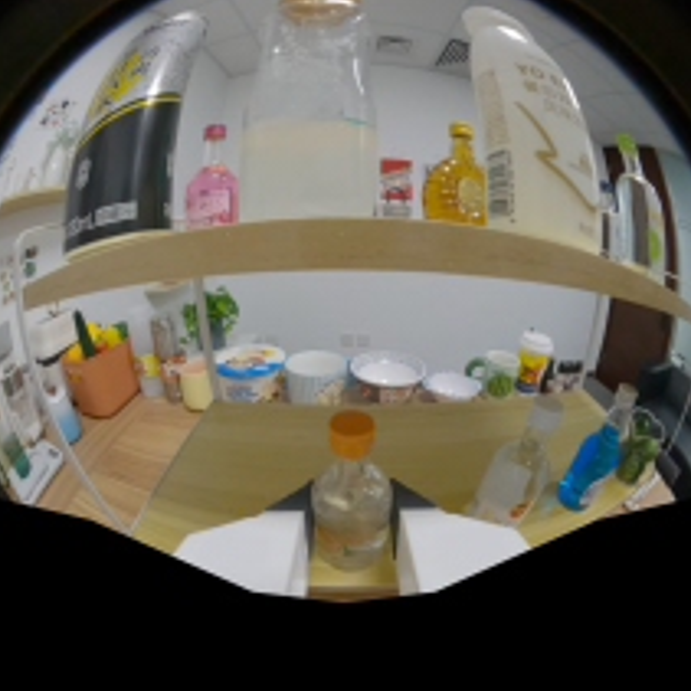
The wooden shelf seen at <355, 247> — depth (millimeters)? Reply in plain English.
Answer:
Roughly 54 mm.
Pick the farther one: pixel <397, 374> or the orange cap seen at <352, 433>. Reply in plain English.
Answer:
Pixel <397, 374>, it's more distant.
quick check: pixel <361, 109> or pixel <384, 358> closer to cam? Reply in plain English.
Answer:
Pixel <361, 109> sits closer.
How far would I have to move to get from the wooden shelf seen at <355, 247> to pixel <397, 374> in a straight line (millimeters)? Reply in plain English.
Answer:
521 mm
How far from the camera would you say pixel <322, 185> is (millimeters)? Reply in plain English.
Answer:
Somewhere near 69 mm.
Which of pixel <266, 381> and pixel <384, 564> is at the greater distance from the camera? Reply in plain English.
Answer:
Pixel <266, 381> is further away.
